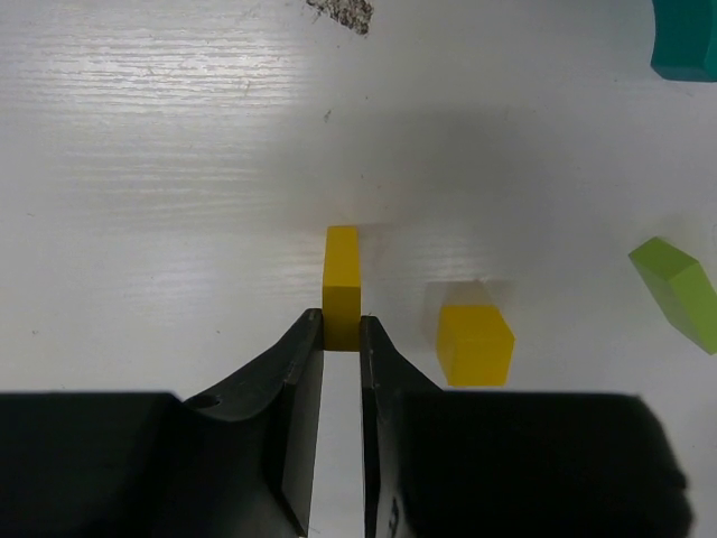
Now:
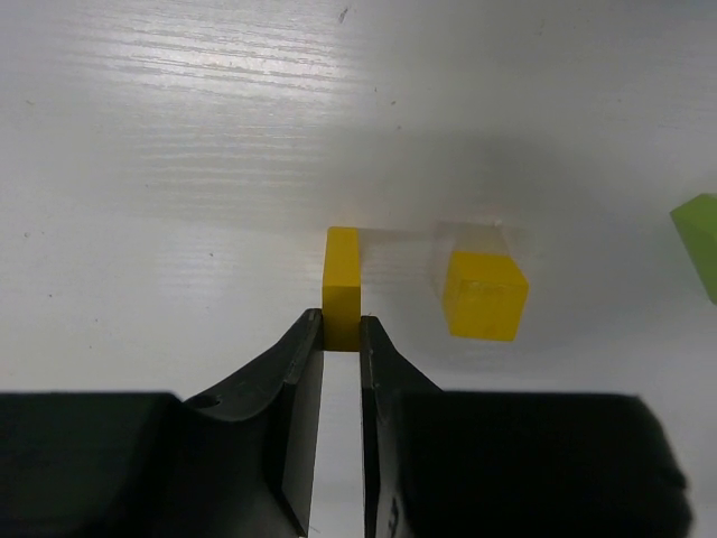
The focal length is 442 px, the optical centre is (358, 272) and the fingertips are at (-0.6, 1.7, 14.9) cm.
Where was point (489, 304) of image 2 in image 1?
[480, 357]
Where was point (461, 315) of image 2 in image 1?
[454, 367]
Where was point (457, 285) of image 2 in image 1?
[449, 338]
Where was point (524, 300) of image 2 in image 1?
[512, 352]
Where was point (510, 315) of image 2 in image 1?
[499, 364]
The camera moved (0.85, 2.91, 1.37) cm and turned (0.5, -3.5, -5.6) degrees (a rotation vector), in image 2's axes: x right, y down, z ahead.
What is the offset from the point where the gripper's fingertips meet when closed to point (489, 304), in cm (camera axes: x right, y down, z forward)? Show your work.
Same point in image 1: (480, 357)
Lens distortion: small
With the camera's turn undone = (480, 357) rotated by (-0.5, 3.5, 5.6) degrees = (500, 376)
Shift in y = 376 - 304 = 72 px
Pixels from centre = 376 - 272 = 104 px
Depth = (focal length × move down - pixels from centre × move ahead) / shift = (442 × 2.91 - 104 × 1.37) / 72 = (1286.22 - 142.48) / 72 = 1143.74 / 72 = 15.9 cm
Right of the camera = (x - centre x) × depth / focal length = (489 - 358) × 15.9 / 442 = 4.7 cm
Down from the camera = (y - centre y) × depth / focal length = (304 - 272) × 15.9 / 442 = 1.2 cm
From the fingertips = (right, down, depth) - fingertips = (4.7, 1.2, 15.9) - (-0.6, 1.7, 14.9) = (5.3, -0.5, 1.0) cm
Would closing now pinch that exact spot? no
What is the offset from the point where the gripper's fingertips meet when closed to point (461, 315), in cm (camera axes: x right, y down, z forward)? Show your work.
Same point in image 1: (454, 367)
Lens distortion: small
With the camera's turn undone = (454, 367) rotated by (-0.5, 3.5, 5.6) degrees = (473, 383)
Shift in y = 383 - 315 = 68 px
Pixels from centre = 383 - 272 = 111 px
Depth = (focal length × move down - pixels from centre × move ahead) / shift = (442 × 2.91 - 111 × 1.37) / 68 = (1286.22 - 152.07) / 68 = 1134.15 / 68 = 16.7 cm
Right of the camera = (x - centre x) × depth / focal length = (461 - 358) × 16.7 / 442 = 3.9 cm
Down from the camera = (y - centre y) × depth / focal length = (315 - 272) × 16.7 / 442 = 1.6 cm
From the fingertips = (right, down, depth) - fingertips = (3.9, 1.6, 16.7) - (-0.6, 1.7, 14.9) = (4.5, -0.1, 1.8) cm
Would closing now pinch that exact spot? maybe
